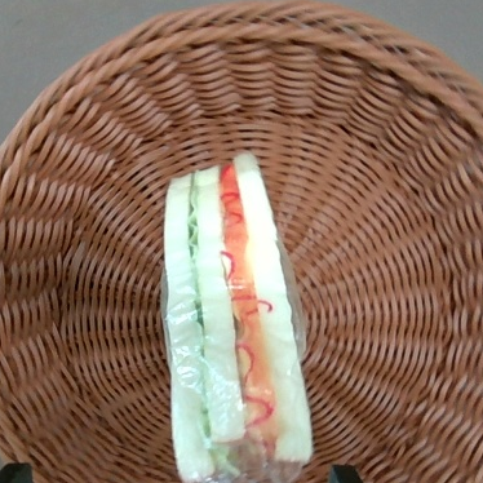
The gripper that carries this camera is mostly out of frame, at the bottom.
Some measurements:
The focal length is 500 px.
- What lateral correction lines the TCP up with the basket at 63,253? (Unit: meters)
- left: 0.075 m
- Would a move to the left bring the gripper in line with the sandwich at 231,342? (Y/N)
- N
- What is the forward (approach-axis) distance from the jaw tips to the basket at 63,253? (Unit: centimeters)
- roughly 12.7 cm
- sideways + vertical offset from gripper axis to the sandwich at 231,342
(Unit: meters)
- right: 0.016 m; up: 0.035 m
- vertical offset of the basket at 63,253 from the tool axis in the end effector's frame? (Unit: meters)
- up: 0.064 m
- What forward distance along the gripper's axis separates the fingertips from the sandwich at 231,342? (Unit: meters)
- roughly 0.035 m
